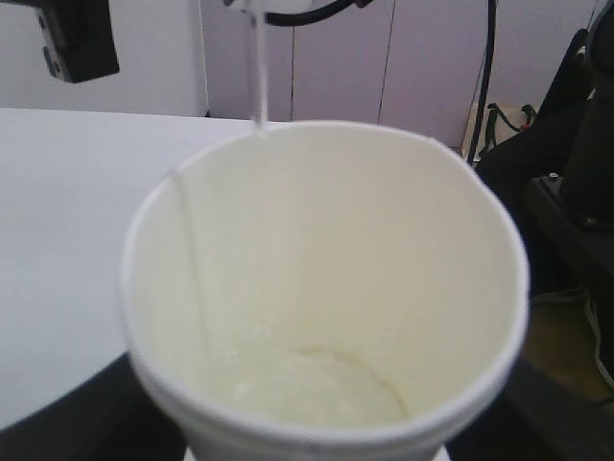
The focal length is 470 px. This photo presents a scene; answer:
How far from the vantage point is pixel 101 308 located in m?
0.292

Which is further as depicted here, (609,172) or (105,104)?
(105,104)

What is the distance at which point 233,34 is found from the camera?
155.0cm

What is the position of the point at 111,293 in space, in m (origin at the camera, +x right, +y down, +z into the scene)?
(-0.125, 0.050, 0.304)

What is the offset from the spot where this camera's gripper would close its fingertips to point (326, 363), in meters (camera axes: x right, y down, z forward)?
(0.003, 0.011, 0.026)

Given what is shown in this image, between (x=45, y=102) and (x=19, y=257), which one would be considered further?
(x=45, y=102)

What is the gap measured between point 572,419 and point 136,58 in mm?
1165

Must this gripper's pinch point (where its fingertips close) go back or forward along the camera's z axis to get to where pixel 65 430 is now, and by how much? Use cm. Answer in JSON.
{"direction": "back", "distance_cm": 5.2}

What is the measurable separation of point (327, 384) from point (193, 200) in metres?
0.072

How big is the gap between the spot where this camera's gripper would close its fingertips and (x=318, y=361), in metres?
0.029

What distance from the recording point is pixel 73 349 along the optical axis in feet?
0.874

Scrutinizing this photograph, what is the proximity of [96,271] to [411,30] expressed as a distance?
1433mm

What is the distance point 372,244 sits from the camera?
130 millimetres

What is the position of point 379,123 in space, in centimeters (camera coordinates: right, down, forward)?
(26.1, -32.9, 170.1)

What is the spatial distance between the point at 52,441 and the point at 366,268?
8.8 cm

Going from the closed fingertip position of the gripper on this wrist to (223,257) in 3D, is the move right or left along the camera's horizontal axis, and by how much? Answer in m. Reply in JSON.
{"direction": "left", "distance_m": 0.024}

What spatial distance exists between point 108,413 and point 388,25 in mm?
1599

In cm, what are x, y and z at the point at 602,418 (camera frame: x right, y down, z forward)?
(4.4, 3.0, 7.0)

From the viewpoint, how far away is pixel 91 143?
481 mm

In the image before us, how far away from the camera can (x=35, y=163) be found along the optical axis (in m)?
0.441

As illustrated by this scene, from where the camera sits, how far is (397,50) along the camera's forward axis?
1555 mm

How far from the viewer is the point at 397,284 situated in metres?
0.128

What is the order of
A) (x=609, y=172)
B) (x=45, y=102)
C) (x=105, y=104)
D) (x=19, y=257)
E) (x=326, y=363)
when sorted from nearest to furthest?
(x=326, y=363) → (x=609, y=172) → (x=19, y=257) → (x=45, y=102) → (x=105, y=104)

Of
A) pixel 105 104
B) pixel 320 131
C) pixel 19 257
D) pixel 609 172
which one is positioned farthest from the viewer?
pixel 105 104

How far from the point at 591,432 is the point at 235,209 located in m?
0.084

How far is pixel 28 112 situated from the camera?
53.8cm

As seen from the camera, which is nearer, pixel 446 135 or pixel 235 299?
pixel 235 299
